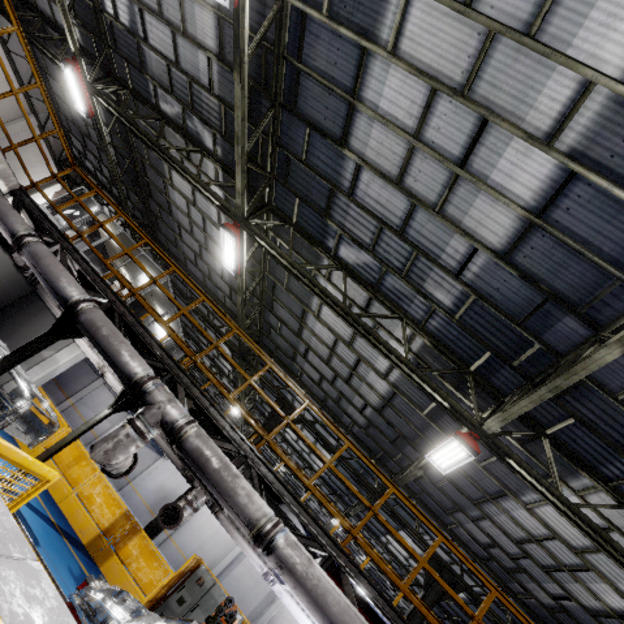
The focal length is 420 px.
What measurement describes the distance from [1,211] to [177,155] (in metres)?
6.92

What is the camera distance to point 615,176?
5719 mm

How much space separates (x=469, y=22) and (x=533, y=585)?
48.4 feet

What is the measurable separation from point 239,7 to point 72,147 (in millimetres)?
19308

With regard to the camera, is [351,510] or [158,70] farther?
[351,510]

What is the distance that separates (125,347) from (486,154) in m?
6.56

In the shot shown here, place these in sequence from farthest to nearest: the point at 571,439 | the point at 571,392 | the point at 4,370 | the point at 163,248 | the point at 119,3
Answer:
the point at 163,248
the point at 119,3
the point at 571,439
the point at 571,392
the point at 4,370

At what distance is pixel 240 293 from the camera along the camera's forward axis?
44.4 ft

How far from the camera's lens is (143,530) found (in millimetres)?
12161

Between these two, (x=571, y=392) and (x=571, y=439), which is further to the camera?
(x=571, y=439)

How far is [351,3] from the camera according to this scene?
22.8 ft

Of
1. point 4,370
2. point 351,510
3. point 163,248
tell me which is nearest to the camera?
point 4,370

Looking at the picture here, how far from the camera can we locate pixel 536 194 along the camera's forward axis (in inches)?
257

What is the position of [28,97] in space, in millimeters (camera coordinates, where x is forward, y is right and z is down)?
(19000, -13125, -9865)

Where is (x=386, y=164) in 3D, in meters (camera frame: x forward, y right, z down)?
(8.16, 1.38, -2.76)

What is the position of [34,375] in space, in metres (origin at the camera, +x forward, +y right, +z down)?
(13.80, -9.66, 2.23)

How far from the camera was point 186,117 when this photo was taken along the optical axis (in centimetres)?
1226

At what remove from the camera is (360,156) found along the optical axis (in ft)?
27.8

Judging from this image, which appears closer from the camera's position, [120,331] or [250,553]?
[120,331]

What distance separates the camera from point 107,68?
14.0 meters

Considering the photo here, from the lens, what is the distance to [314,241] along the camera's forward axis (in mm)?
10949

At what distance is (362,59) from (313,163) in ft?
8.52

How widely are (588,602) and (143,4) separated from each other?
1940 centimetres
